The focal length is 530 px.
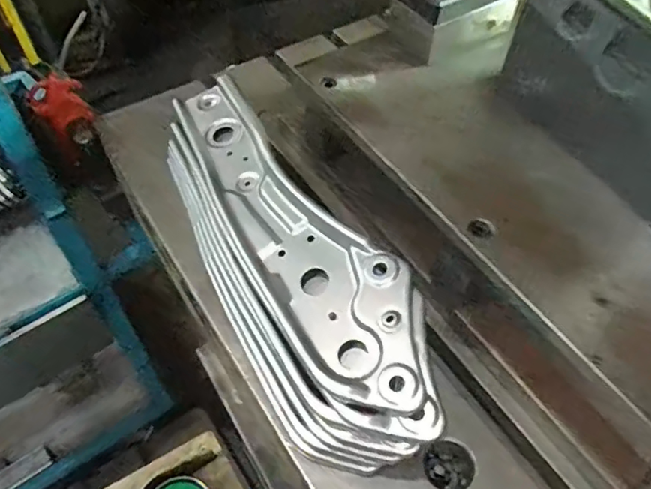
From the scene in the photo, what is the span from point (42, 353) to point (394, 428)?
75.0cm

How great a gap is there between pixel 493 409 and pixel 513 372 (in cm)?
4.1

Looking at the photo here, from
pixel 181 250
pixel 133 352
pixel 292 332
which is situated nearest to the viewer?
pixel 292 332

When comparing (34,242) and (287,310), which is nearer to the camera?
(287,310)

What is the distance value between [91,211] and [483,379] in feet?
2.00

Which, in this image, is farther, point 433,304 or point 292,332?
point 433,304

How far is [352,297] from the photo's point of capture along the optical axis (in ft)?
1.48

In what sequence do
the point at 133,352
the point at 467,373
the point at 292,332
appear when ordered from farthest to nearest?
the point at 133,352
the point at 467,373
the point at 292,332

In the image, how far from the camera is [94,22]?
2.37 m

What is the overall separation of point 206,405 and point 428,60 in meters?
1.14

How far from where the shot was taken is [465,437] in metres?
0.51

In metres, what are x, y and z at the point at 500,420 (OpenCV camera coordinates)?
(0.167, 0.168, 0.509)

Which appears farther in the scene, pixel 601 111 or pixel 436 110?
pixel 436 110

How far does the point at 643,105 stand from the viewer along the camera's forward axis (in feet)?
1.48

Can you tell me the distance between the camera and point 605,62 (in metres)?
0.46

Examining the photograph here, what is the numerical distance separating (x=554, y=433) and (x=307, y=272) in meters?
0.27

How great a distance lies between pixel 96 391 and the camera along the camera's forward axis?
4.699 feet

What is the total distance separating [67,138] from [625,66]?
0.69m

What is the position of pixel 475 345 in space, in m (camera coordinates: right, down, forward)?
(0.149, 0.100, 0.530)

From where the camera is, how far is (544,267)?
48.7 centimetres

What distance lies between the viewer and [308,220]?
0.50m

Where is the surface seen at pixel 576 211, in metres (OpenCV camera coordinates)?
(0.234, -0.030, 0.497)

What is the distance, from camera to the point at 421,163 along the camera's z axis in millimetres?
518
